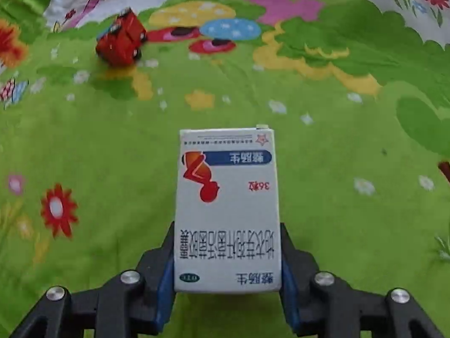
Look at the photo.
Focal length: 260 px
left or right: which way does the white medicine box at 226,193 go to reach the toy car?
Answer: left
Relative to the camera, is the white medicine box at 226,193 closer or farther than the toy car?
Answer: closer
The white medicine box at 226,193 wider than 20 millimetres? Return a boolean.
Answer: True
